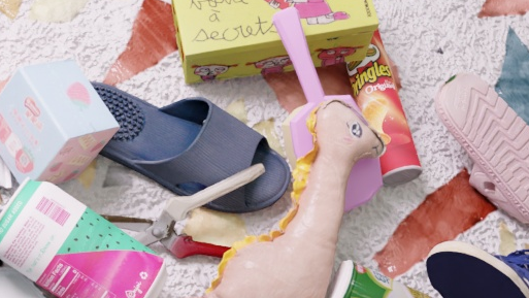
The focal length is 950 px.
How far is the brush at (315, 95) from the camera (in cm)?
103.7
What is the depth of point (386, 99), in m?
1.093
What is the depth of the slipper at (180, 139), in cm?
101.4
